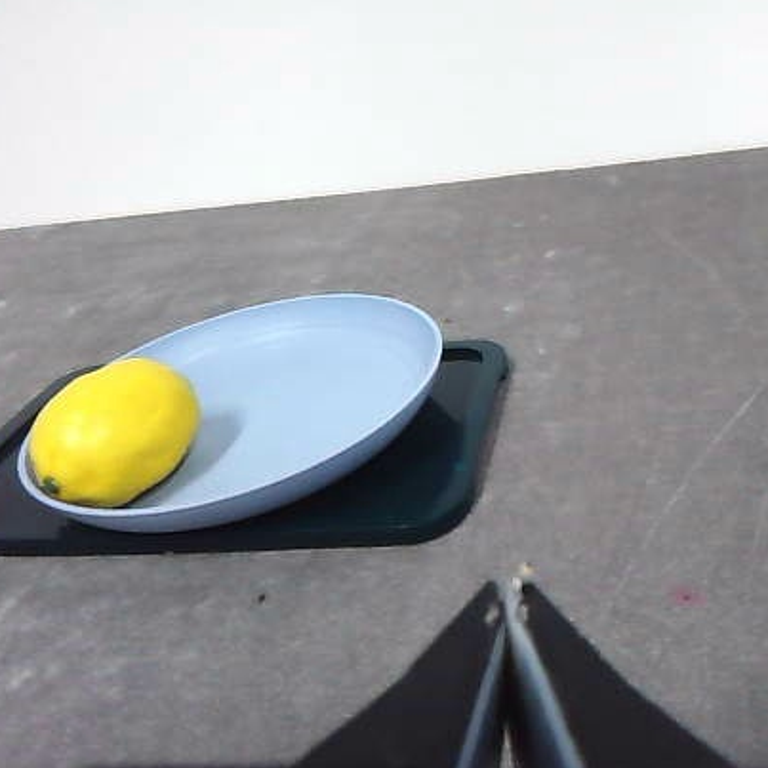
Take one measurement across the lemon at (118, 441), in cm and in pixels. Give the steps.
True size ~ 5.6 cm
Edges: (77, 377), (147, 486)
Size in pixels = sqrt((147 - 77)**2 + (486 - 377)**2) = 130 px
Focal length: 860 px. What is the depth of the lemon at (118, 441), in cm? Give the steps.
Depth = focal length * true size / size in pixels = 860 * 5.6 / 130 = 37.0 cm
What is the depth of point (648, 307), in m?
0.496
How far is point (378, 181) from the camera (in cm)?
78.2
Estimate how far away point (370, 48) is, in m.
0.721
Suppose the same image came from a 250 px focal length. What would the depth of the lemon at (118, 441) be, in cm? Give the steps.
Depth = focal length * true size / size in pixels = 250 * 5.6 / 130 = 10.8 cm
